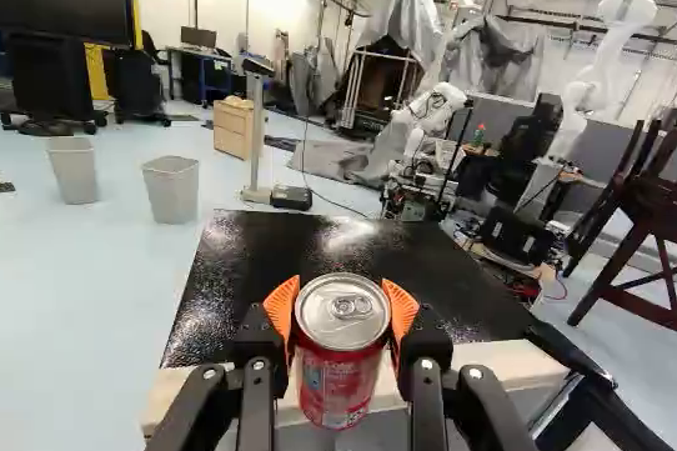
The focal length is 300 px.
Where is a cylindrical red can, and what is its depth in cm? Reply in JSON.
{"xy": [340, 307], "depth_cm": 17.1}
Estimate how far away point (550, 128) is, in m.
2.087
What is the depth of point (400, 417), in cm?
29.7
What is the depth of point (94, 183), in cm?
196.3
